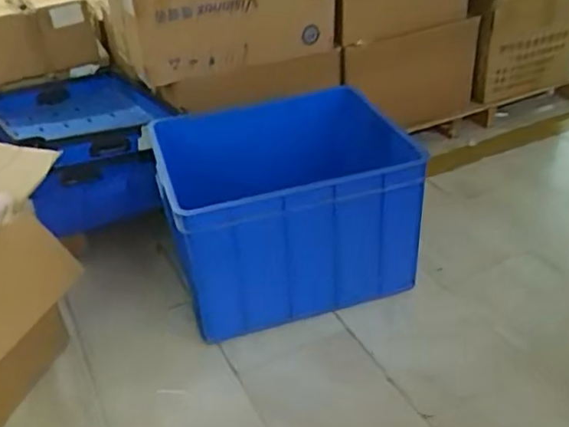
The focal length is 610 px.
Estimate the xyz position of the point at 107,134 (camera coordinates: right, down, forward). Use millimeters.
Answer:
(-493, -220, 1701)

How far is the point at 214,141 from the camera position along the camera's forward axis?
1.72 metres

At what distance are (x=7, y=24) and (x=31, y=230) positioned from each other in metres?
1.30

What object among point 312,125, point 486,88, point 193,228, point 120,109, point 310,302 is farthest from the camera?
point 486,88

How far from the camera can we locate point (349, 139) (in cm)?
166.1

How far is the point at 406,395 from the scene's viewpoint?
1.42 metres

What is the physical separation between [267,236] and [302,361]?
1.131 ft

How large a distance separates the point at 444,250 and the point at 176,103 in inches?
37.90

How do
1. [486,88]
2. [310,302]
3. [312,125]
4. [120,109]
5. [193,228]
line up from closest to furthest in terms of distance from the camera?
[193,228]
[310,302]
[312,125]
[120,109]
[486,88]

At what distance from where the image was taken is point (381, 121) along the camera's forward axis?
169.2 centimetres

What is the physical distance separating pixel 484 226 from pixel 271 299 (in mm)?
866

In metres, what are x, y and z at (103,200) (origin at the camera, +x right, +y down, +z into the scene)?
(-0.518, -0.037, 1.745)

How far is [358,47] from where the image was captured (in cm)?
209.7

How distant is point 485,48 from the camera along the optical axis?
7.378 feet

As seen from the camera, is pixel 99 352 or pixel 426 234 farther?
pixel 426 234

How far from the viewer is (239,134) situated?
1719mm

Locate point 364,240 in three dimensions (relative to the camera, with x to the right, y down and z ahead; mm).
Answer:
(189, 64, 1450)

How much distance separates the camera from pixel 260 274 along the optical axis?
1.45 metres

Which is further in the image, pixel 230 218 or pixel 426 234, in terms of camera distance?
pixel 426 234

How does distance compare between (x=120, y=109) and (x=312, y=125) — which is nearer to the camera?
(x=312, y=125)

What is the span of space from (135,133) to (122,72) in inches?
24.12

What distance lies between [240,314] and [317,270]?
0.717 ft

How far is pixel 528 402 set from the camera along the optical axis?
131.9cm
